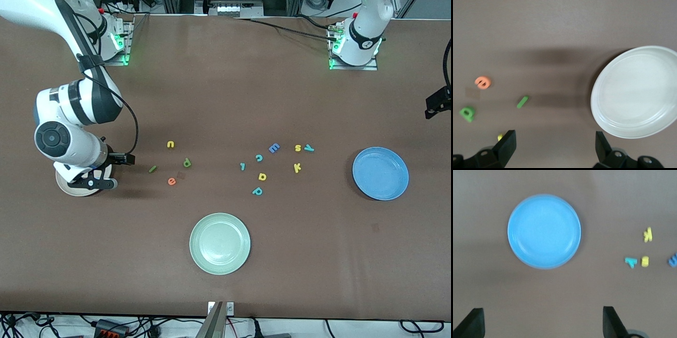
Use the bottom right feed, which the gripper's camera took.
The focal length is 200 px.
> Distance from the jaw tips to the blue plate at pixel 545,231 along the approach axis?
approximately 39.8 cm
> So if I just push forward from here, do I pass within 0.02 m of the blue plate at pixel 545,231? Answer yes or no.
no
